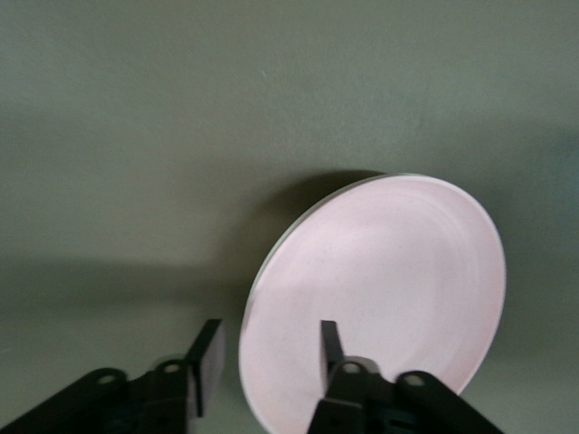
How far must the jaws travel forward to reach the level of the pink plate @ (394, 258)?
Looking down the gripper's axis, the fingertips are behind the pink plate @ (394, 258) by 7.7 cm.

